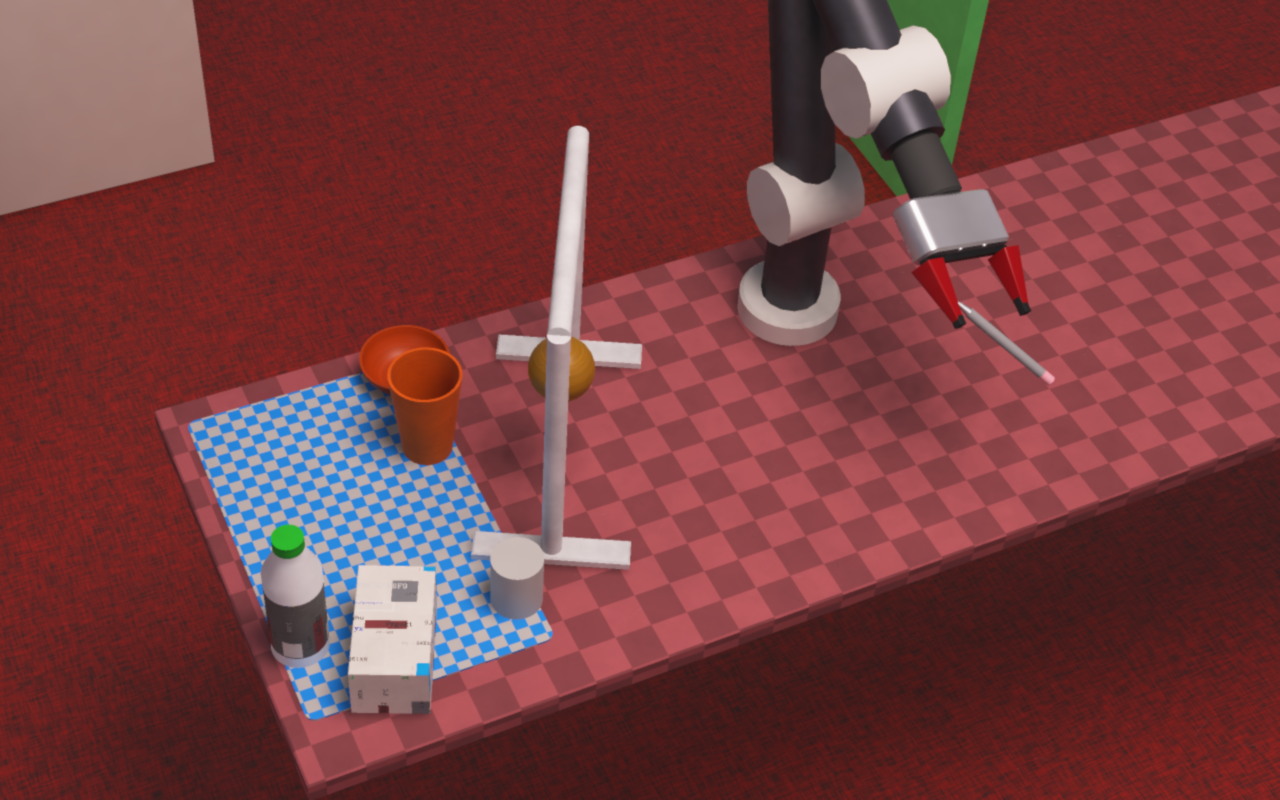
The cylinder located at (516,578) has a depth from the camera of 192 cm.
The actual length of the cylinder located at (516,578) is close to 8 cm.
A grasp on the cylinder located at (516,578) requires a jaw opening of about 5 cm.
